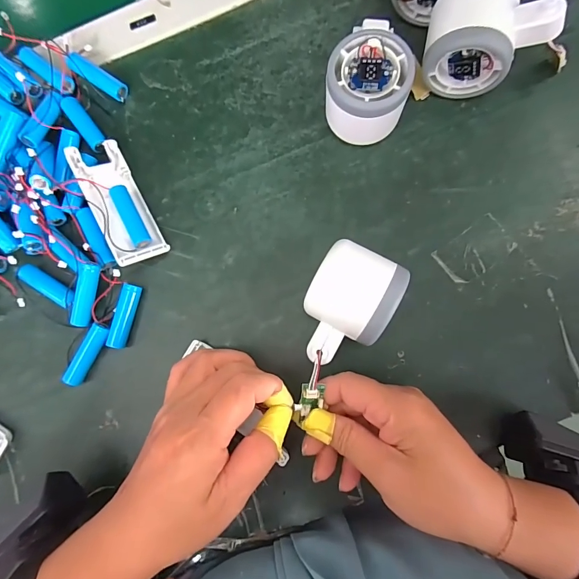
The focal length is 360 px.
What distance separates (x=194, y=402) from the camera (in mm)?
215

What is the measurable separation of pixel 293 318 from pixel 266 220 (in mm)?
82

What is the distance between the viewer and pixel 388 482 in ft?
0.664

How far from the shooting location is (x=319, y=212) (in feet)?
0.957

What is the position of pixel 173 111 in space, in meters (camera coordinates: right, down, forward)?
(-0.099, -0.151, 0.310)

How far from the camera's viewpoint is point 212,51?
31.2 centimetres

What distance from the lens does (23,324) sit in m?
0.297

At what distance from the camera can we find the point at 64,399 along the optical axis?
0.952 feet

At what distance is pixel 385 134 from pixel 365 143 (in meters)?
0.017

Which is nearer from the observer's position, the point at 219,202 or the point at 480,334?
the point at 480,334

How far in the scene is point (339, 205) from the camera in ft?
0.956

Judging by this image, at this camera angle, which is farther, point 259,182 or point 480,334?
point 259,182

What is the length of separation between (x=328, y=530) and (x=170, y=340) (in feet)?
0.599

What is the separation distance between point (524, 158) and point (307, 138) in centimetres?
17.1

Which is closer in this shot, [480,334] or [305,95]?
[480,334]

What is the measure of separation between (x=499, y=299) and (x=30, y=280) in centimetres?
36.7

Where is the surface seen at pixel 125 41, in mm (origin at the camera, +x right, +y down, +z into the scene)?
(-141, -215, 316)

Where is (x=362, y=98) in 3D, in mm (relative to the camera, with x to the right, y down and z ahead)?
(49, -129, 247)

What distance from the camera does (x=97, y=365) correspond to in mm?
289

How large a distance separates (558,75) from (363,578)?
0.390 m

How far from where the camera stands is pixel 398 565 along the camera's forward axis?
0.726ft
